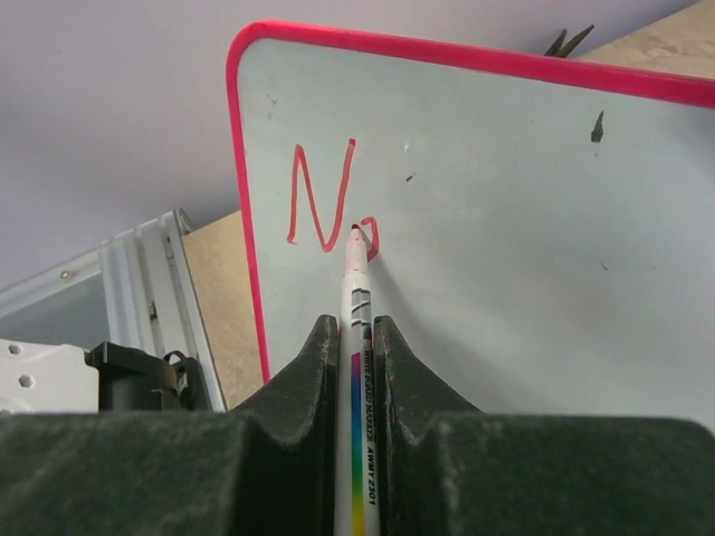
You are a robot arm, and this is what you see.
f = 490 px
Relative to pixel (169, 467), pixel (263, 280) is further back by 21.4 cm.
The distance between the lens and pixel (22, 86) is 40.4 cm.
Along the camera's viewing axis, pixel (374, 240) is 19.2 cm out.
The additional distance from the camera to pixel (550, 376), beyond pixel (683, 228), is 4.5 cm.
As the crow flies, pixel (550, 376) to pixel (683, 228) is 6.9 cm.
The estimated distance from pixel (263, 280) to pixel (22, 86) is 31.8 cm.
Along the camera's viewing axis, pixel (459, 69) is 14.2 cm out.
